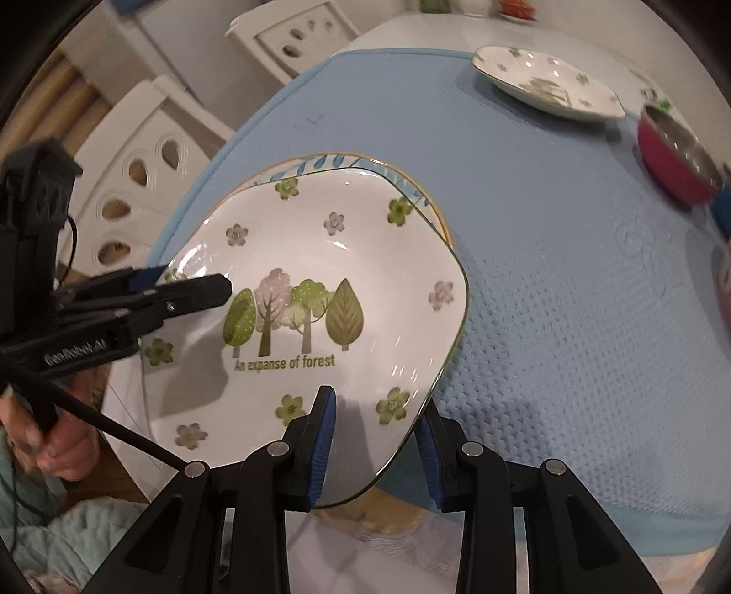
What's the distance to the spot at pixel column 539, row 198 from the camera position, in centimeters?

12.4 centimeters

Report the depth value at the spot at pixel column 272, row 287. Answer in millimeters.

135 millimeters

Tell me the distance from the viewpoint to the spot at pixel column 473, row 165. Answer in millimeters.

140 millimeters

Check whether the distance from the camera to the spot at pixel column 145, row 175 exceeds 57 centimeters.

No

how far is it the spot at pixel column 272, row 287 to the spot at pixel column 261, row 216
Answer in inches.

1.8 inches

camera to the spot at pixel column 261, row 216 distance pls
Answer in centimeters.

14.5 centimeters

